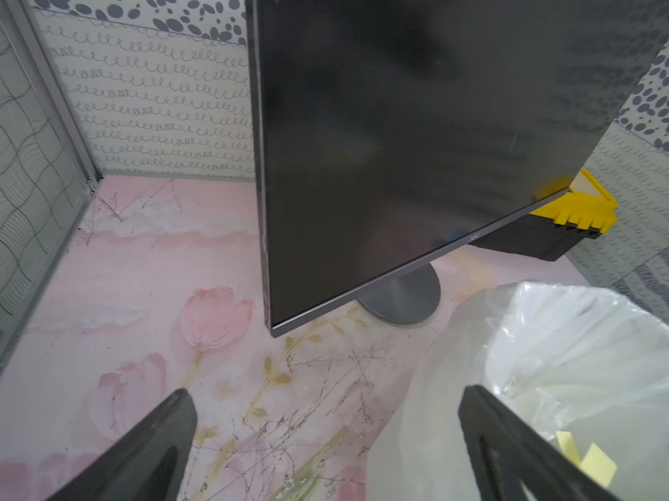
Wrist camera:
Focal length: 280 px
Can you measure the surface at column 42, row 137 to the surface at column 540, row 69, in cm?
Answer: 77.2cm
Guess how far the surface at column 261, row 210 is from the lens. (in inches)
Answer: 7.3in
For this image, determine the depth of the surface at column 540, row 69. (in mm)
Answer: 279mm
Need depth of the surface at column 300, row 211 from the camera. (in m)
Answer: 0.203m
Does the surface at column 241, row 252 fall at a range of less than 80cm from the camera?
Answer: Yes
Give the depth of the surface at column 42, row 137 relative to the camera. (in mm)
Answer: 501mm
